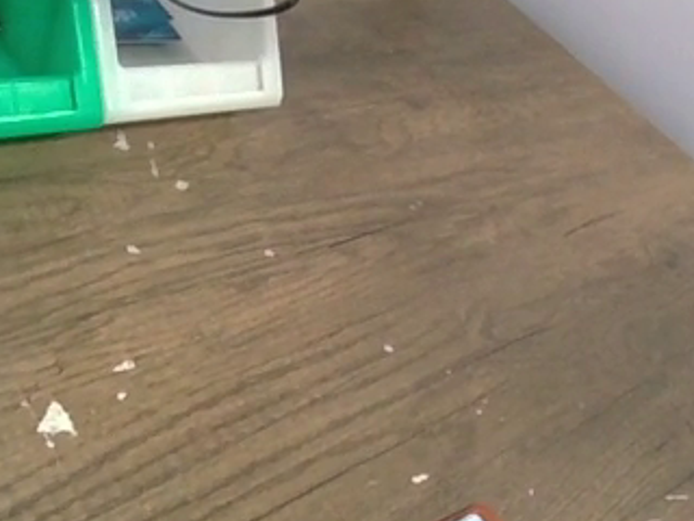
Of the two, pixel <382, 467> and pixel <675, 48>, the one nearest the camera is pixel <382, 467>.
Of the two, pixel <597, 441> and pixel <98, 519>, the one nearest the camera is pixel <98, 519>.
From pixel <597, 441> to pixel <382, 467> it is 13.6 cm.
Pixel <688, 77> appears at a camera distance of 79.6 cm.
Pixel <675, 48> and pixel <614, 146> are 15.7 cm apart.
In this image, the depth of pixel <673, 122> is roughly 81.6 cm.
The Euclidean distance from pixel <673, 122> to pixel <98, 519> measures 67.6 cm.
